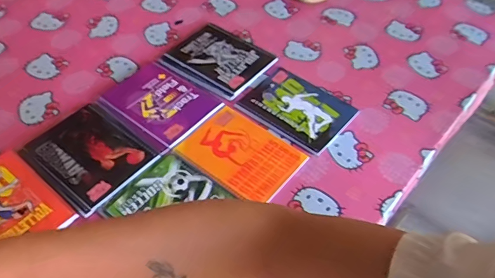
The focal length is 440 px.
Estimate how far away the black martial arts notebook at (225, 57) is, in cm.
94.6
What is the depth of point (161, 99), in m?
0.86
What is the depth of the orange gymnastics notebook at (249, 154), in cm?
78.1
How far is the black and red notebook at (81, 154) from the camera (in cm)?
77.5
